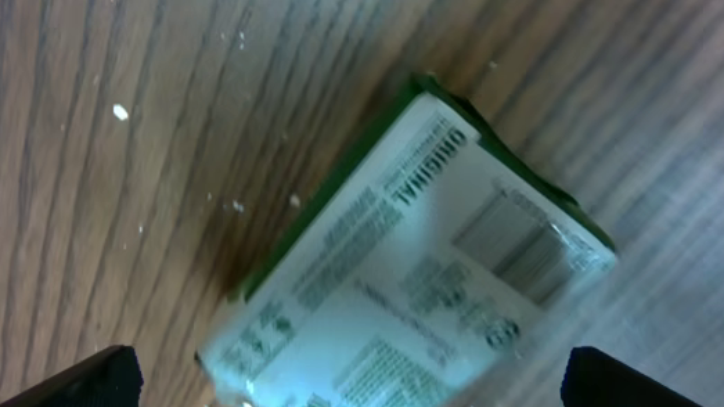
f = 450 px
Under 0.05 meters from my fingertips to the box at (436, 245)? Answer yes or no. Yes
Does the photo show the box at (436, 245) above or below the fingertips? Above
